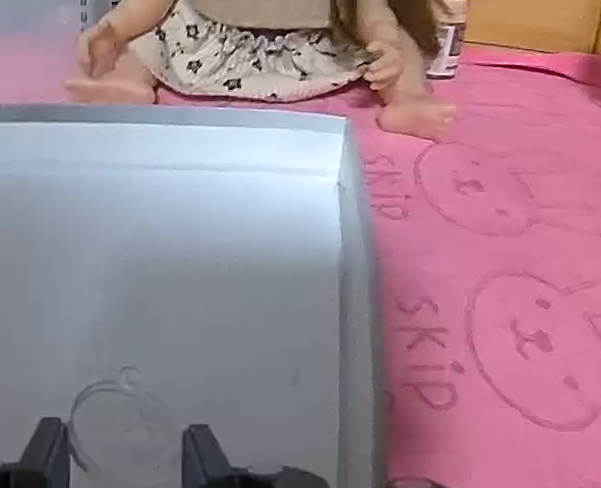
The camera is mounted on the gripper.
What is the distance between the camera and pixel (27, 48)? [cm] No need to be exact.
38 centimeters.

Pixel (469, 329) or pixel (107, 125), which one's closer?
Pixel (469, 329).

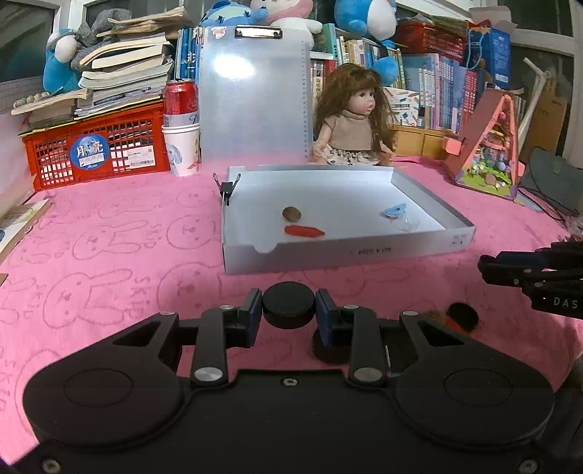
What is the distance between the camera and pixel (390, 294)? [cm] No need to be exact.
24 centimeters.

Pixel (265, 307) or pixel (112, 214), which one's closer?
Pixel (265, 307).

